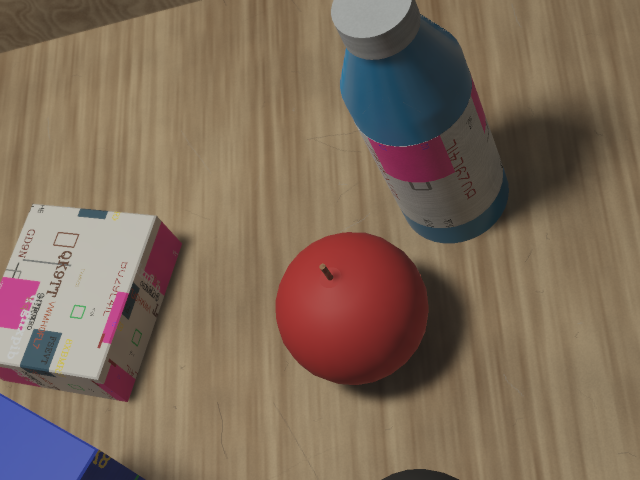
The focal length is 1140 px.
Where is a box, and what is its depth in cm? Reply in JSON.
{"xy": [83, 299], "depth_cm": 52.3}
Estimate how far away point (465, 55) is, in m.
0.557
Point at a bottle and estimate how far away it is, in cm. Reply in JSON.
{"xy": [420, 118], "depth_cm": 42.7}
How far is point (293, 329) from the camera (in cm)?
45.8
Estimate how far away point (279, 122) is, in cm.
57.4
